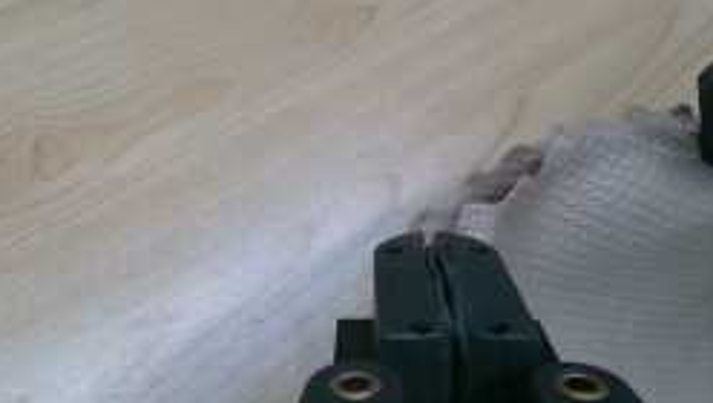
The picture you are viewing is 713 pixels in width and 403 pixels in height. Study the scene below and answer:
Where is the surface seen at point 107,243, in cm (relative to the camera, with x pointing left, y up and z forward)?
(6.5, -1.1, 16.5)

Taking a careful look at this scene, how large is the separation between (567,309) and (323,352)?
0.065 m

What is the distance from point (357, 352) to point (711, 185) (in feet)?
0.344

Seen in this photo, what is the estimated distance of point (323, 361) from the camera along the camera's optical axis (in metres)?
0.158

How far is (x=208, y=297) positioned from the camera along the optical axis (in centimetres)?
16.2

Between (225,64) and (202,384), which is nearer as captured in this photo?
(202,384)

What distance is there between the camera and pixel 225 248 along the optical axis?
0.561 feet

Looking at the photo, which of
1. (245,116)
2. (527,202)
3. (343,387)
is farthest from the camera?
(245,116)

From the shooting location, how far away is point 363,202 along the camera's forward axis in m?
0.189

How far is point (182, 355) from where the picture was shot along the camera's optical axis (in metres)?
0.152

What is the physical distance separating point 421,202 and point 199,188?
6.6 cm

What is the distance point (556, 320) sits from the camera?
6.29 inches

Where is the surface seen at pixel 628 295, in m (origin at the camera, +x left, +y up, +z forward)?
(-0.074, -0.025, 0.166)

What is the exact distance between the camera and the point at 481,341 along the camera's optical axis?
0.254ft

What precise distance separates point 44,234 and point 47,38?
0.071 m

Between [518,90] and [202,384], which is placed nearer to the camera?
[202,384]

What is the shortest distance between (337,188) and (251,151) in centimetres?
2.8

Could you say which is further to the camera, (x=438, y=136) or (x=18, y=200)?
(x=438, y=136)

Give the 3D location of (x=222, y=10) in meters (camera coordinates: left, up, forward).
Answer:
(0.046, 0.066, 0.223)

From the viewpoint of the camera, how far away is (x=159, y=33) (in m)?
0.210

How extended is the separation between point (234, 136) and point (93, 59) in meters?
0.051

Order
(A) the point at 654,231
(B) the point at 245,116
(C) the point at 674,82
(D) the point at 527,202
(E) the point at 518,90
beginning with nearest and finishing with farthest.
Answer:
1. (D) the point at 527,202
2. (A) the point at 654,231
3. (B) the point at 245,116
4. (E) the point at 518,90
5. (C) the point at 674,82

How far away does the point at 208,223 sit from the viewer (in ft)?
0.571
